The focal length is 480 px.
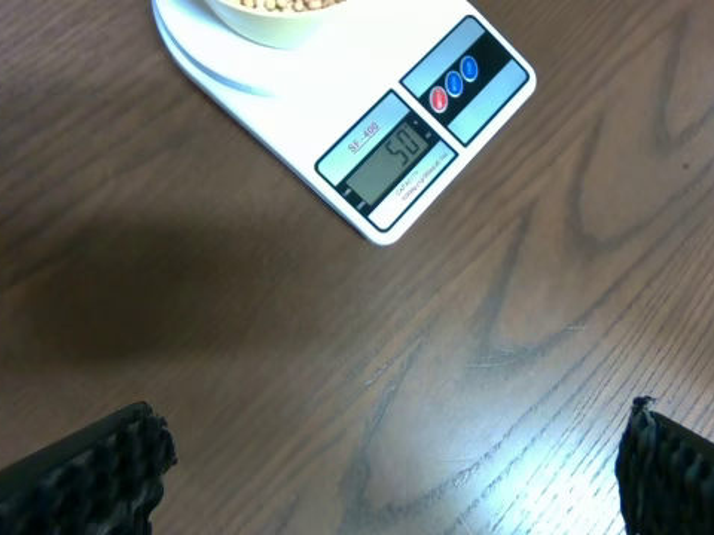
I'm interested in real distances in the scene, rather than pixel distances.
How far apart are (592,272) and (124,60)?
313 millimetres

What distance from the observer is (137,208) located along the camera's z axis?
0.933 feet

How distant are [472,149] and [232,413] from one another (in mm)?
203

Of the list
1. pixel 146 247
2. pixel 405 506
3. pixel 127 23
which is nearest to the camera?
pixel 405 506

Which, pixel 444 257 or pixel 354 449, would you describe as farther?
pixel 444 257

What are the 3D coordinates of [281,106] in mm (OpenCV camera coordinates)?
(-41, -90, 275)

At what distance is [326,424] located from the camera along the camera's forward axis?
267mm

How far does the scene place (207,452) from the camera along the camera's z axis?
26.2 cm

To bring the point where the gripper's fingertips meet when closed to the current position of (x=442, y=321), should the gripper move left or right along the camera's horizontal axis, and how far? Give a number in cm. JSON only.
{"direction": "right", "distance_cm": 4.3}

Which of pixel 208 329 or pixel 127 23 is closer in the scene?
pixel 208 329

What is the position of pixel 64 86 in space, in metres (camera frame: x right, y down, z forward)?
(-0.170, -0.106, 0.296)

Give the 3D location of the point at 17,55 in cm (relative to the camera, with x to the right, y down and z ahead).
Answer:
(-19.8, -12.4, 29.8)

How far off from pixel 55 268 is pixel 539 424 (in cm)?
28.4

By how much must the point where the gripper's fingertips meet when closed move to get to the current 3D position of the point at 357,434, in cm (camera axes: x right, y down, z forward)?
(-0.6, 5.8, 17.1)

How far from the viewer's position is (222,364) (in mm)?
270

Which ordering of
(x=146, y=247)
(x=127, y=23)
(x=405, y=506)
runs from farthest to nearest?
1. (x=127, y=23)
2. (x=146, y=247)
3. (x=405, y=506)

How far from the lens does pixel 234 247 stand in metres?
0.283

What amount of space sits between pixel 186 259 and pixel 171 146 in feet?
0.225

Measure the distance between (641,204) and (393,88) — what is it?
17.6cm

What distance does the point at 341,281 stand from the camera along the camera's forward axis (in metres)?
0.281

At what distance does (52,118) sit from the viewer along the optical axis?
0.959ft

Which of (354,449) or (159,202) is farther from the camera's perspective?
(159,202)

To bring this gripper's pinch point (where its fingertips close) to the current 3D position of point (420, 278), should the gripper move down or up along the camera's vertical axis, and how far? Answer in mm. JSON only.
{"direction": "up", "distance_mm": 27}

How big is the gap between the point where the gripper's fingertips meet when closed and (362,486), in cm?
18.7

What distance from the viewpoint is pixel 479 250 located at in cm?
28.8

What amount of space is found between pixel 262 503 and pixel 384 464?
67mm

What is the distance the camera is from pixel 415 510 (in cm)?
26.0
